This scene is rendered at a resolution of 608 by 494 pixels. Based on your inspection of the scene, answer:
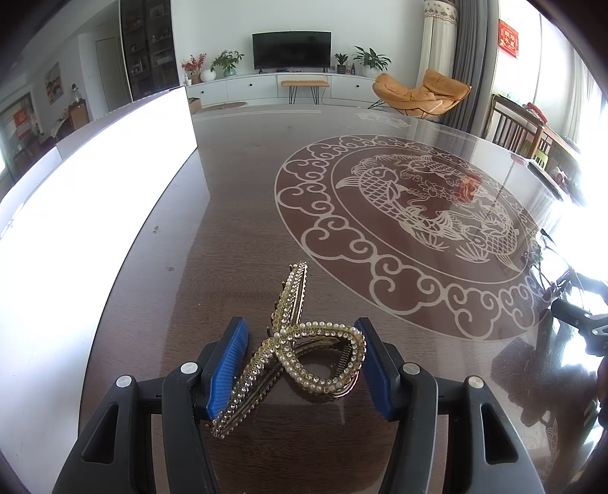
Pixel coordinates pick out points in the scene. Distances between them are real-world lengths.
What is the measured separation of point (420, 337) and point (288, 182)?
18.1 cm

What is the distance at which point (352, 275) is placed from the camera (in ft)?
0.50

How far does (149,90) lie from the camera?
200.0 centimetres

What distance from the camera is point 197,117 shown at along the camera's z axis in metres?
0.42

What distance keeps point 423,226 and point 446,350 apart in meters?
0.11

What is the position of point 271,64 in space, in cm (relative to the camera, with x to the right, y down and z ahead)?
(-31.7, -233.9, 199.3)

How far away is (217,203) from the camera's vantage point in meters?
0.20

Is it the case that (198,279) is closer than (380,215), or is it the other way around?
(198,279)

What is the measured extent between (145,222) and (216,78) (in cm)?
303.3

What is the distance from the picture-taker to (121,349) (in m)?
0.12

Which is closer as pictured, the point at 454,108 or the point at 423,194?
the point at 423,194

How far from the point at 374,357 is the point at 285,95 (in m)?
2.88

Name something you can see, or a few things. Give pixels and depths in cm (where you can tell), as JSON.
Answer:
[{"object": "glass-topped table", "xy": [236, 228]}, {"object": "carp medallion", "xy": [410, 236], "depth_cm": 17.6}]

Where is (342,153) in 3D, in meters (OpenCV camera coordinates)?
(0.055, -0.139, 0.268)

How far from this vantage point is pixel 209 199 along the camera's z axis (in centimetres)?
20.9

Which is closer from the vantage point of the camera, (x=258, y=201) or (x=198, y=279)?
(x=198, y=279)

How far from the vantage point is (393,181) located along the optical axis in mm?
230

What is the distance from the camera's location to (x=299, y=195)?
0.682 ft
